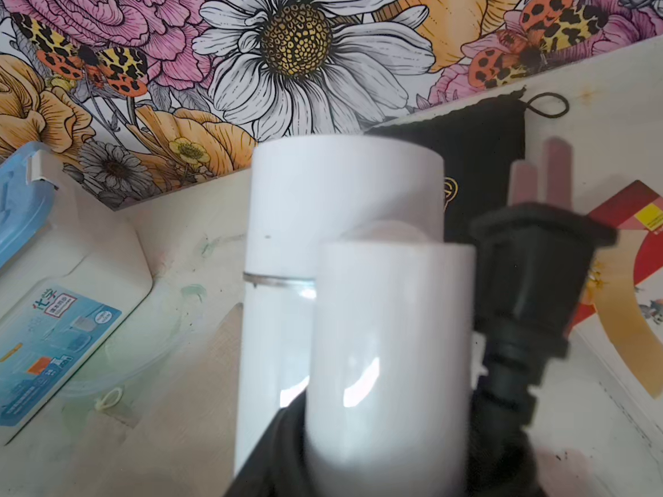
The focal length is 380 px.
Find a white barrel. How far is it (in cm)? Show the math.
Location: (388, 391)
Endpoints: (310, 377), (469, 383)
Size in pixels = √((469 − 310)² + (383 − 377)²) = 159 px
True size ≈ 3.0 cm
Distance from the camera = focal length × true size ÷ size in pixels = 380 × 3.0 ÷ 159 = 7.2 cm
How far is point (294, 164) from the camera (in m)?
0.09
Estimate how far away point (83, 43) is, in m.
0.49
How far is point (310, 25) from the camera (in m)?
0.45
